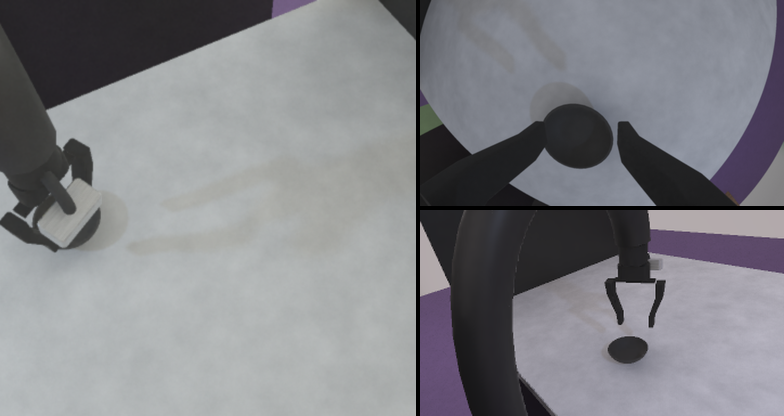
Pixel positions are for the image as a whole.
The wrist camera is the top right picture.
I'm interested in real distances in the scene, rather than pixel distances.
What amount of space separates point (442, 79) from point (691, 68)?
1.633ft

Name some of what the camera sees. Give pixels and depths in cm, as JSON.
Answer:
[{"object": "bowl", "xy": [577, 136], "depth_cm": 19.5}]

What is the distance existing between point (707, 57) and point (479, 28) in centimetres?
37.2

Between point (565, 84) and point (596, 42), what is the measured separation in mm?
67

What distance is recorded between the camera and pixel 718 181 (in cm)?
141.5

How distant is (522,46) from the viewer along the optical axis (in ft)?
0.56

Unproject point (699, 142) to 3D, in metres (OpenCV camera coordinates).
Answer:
(0.168, 0.067, 0.200)

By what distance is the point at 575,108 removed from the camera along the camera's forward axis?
17.3cm

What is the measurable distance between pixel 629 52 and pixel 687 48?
0.281ft

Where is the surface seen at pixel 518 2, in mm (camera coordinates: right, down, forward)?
(-125, -151, 151)

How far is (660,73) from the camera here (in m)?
0.17

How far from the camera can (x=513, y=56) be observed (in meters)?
0.17

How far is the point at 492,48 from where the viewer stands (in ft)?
0.55

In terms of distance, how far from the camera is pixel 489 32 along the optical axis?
16.1cm

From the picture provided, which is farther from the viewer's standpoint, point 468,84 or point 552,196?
point 552,196

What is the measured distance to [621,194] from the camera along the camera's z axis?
22.9 cm

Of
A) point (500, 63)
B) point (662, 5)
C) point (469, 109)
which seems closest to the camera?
point (662, 5)

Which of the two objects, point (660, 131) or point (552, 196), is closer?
point (660, 131)
